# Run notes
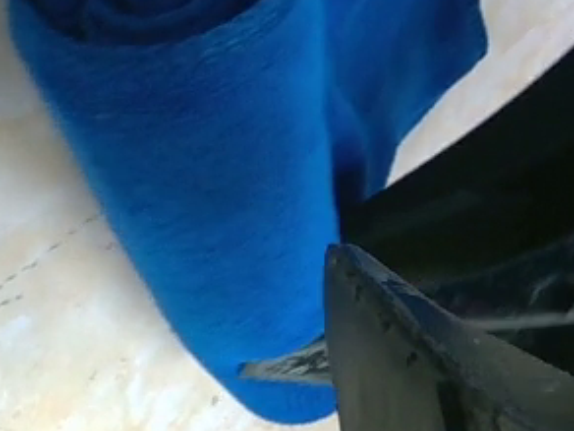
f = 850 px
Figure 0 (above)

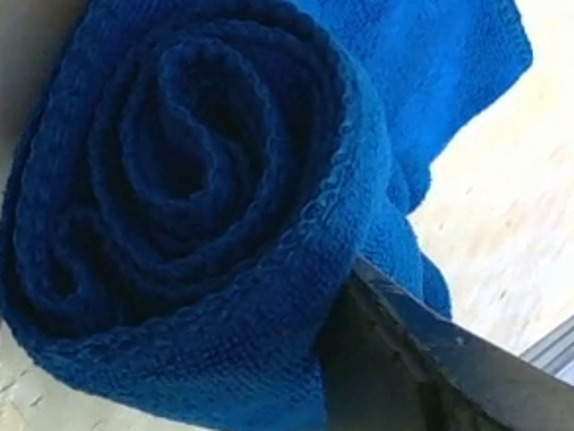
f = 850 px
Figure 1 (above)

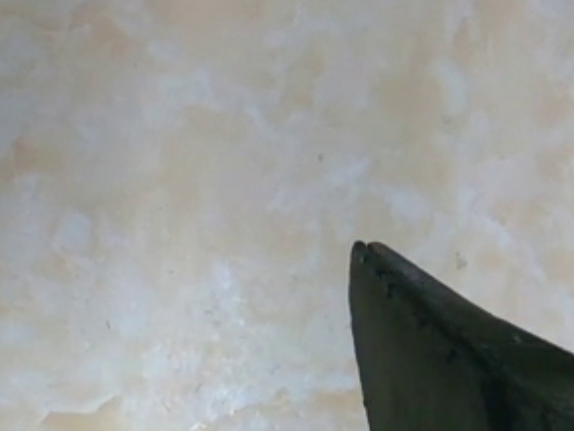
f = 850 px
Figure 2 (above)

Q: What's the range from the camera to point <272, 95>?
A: The range from the camera to point <272, 95> is 0.346 meters.
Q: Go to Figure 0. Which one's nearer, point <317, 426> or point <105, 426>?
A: Out of point <317, 426> and point <105, 426>, closest to the camera is point <105, 426>.
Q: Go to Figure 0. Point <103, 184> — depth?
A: From the look of it, point <103, 184> is 0.171 meters from the camera.
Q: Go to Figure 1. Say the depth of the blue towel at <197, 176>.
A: Measured from the camera, the blue towel at <197, 176> is 0.135 meters away.
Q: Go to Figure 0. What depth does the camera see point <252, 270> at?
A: From where the picture was taken, point <252, 270> is about 0.190 meters away.
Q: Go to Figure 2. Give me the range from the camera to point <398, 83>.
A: Looking through the camera, point <398, 83> is about 0.372 meters away.
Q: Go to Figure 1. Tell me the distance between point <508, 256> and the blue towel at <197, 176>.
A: The distance from point <508, 256> to the blue towel at <197, 176> is 0.337 meters.
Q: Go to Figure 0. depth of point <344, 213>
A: The picture puts point <344, 213> at a depth of 0.235 meters.
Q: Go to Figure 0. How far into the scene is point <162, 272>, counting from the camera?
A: Point <162, 272> has a depth from the camera of 0.189 meters.
